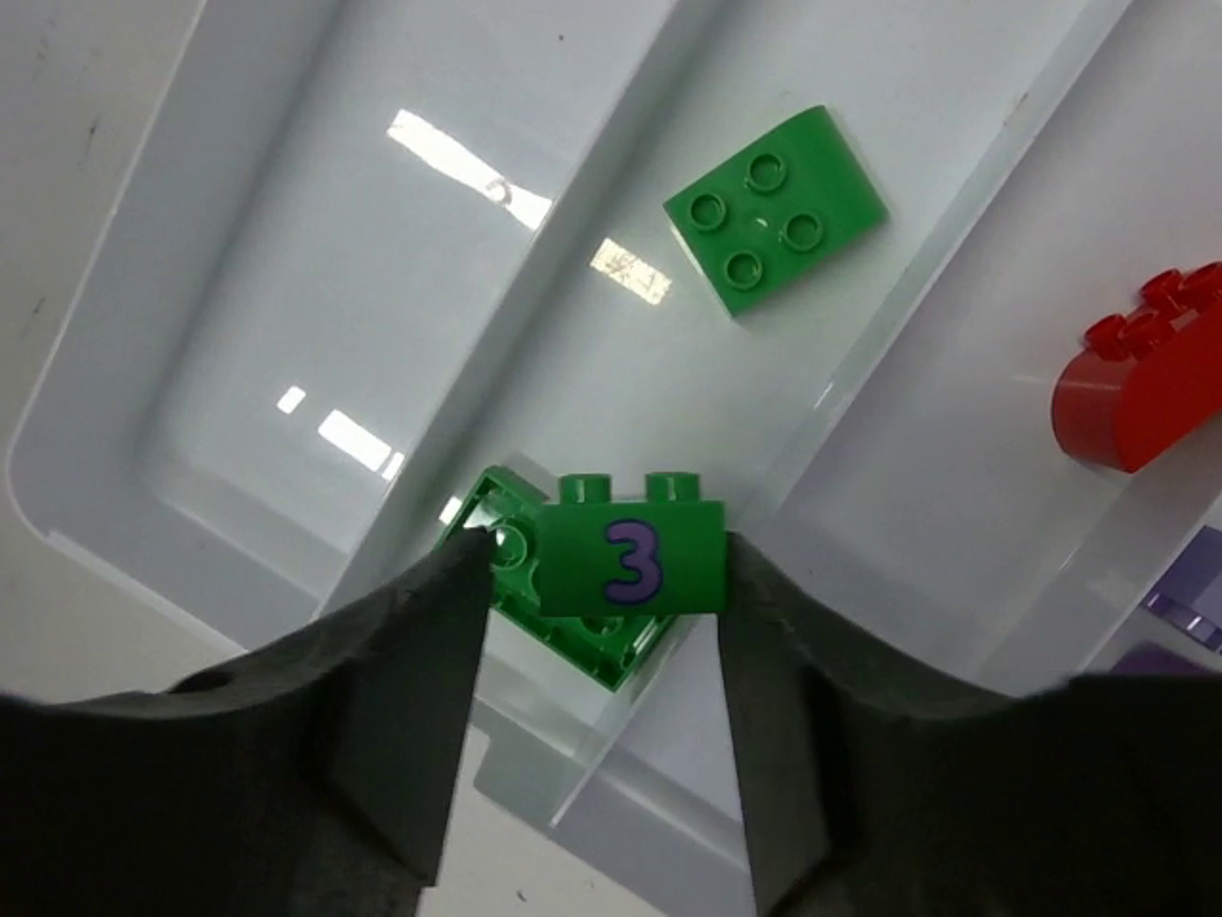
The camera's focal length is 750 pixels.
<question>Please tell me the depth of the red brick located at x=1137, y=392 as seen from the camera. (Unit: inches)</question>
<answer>Roughly 6.4 inches</answer>
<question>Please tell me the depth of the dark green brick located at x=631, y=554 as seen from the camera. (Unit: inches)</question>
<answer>Roughly 5.2 inches</answer>
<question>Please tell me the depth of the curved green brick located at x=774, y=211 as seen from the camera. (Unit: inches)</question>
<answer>Roughly 7.0 inches</answer>
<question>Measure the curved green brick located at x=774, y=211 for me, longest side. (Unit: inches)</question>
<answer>Roughly 1.8 inches</answer>
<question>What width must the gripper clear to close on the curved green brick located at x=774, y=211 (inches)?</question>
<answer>Roughly 1.2 inches</answer>
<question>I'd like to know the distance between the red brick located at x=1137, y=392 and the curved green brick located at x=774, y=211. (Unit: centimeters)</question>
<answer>Roughly 9.0 centimeters</answer>
